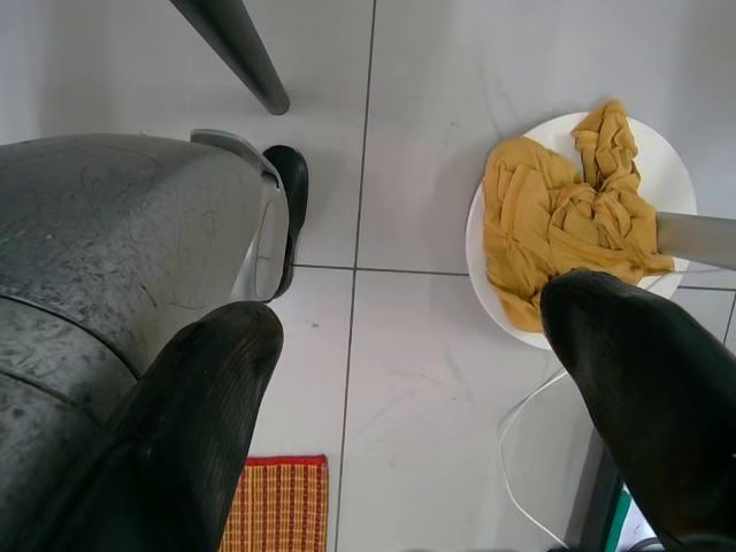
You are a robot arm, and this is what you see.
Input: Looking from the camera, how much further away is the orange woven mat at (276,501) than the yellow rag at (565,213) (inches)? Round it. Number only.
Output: 8
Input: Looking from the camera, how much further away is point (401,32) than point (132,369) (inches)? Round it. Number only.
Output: 19
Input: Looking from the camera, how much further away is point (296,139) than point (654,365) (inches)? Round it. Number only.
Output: 20
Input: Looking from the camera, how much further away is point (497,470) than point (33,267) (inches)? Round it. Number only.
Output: 26
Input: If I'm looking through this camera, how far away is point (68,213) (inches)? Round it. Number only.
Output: 4
